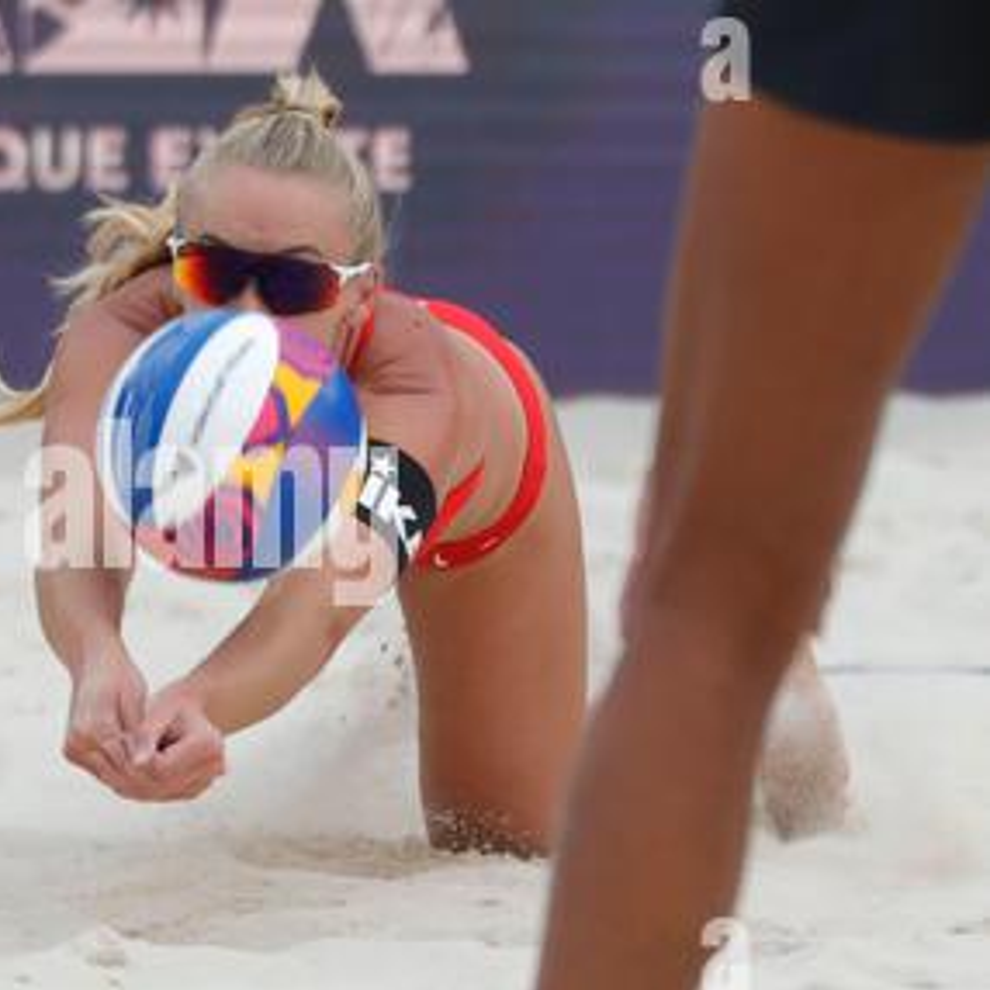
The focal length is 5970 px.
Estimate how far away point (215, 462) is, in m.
5.855
